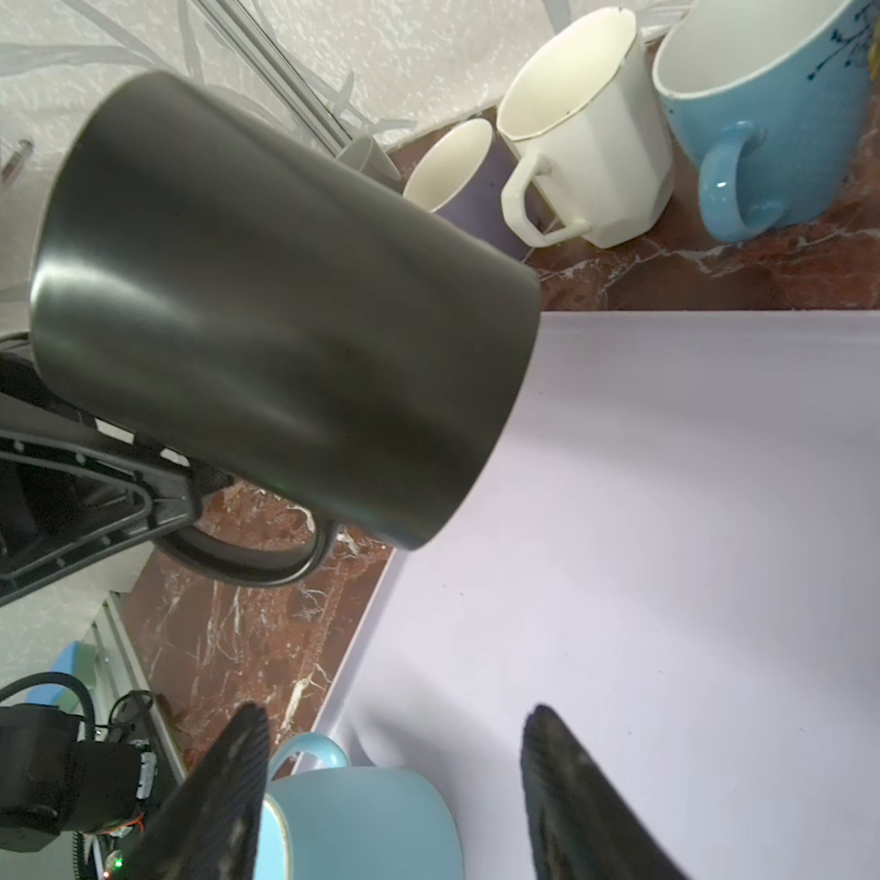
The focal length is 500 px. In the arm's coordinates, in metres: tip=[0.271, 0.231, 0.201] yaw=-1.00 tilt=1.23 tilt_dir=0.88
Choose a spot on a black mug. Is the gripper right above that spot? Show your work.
Black mug: pixel (266, 316)
Spot straight below the gripper: (674, 787)
Gap right in the image ≈ 0.010 m (measured in the arm's xy plane; from this camera angle, the point appears left of the landing spot)
Gap up in the image ≈ 0.062 m
Image right, in the arm's axes = (cos(yaw), sin(yaw)) = (cos(-1.00), sin(-1.00)) = (0.540, -0.841)
Image up, in the arm's axes = (-sin(yaw), cos(yaw)) = (0.841, 0.540)
Move = gap right × image right + gap up × image up = 0.010 × (0.540, -0.841) + 0.062 × (0.841, 0.540) = (0.058, 0.025) m
Target = tip + move = (0.271, 0.231) + (0.058, 0.025) = (0.329, 0.256) m
Distance to move = √(0.058² + 0.025²) = 0.063 m
Lined up (within 0.02 m)? 0.063 ≥ 0.02, so no
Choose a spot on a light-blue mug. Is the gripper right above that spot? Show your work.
Light-blue mug: pixel (354, 823)
Spot straight below the gripper: (674, 787)
Gap right in the image ≈ -0.122 m
Gap up in the image ≈ -0.009 m
Image right, in the arm's axes = (cos(yaw), sin(yaw)) = (cos(-1.00), sin(-1.00)) = (0.540, -0.841)
Image up, in the arm's axes = (-sin(yaw), cos(yaw)) = (0.841, 0.540)
Move = gap right × image right + gap up × image up = -0.122 × (0.540, -0.841) + (-0.009) × (0.841, 0.540) = (-0.073, 0.098) m
Target = tip + move = (0.271, 0.231) + (-0.073, 0.098) = (0.198, 0.329) m
Distance to move = √((-0.073)² + 0.098²) = 0.122 m
Lined up (within 0.02 m)? 0.122 ≥ 0.02, so no
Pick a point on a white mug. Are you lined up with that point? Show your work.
White mug: pixel (584, 130)
Spot straight below the gripper: (674, 787)
Gap right in the image ≈ 0.076 m (measured in the arm's xy plane; from this camera angle, the point appears left of the landing spot)
Gap up in the image ≈ 0.278 m
Image right, in the arm's axes = (cos(yaw), sin(yaw)) = (cos(-1.00), sin(-1.00)) = (0.540, -0.841)
Image up, in the arm's axes = (-sin(yaw), cos(yaw)) = (0.841, 0.540)
Move = gap right × image right + gap up × image up = 0.076 × (0.540, -0.841) + 0.278 × (0.841, 0.540) = (0.275, 0.086) m
Target = tip + move = (0.271, 0.231) + (0.275, 0.086) = (0.546, 0.317) m
Distance to move = √(0.275² + 0.086²) = 0.288 m
Lined up (within 0.02 m)? 0.288 ≥ 0.02, so no
